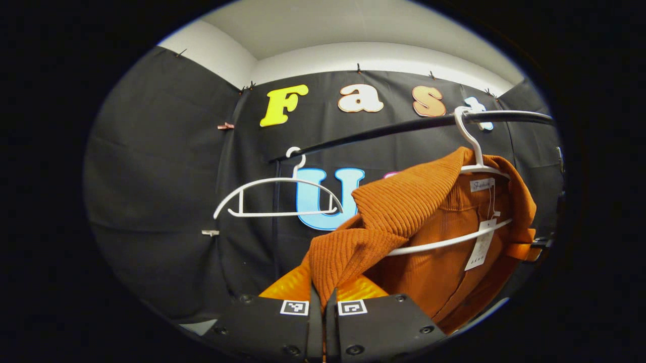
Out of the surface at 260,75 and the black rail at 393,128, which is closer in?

The black rail at 393,128 is closer to the camera.

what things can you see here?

a rust-orange garment with a tag, white hangers, a dark rail, colourful letters, a black cloth backdrop, some small clips and a black gripper with square markers.

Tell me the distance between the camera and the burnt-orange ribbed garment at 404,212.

It's roughly 106 mm from the lens.

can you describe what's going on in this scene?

a gripper is in front of a dark clothes rail, where a rust-orange garment with a ribbed part hangs partly on a white hanger next to an empty white hanger. behind it is a black cloth backdrop with big colourful letters on it. the whole view is round, like it's through a fisheye lens.

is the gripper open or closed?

it looks closed or almost closed, with its two fingers right next to each other.

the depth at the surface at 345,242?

104 mm, roughly.

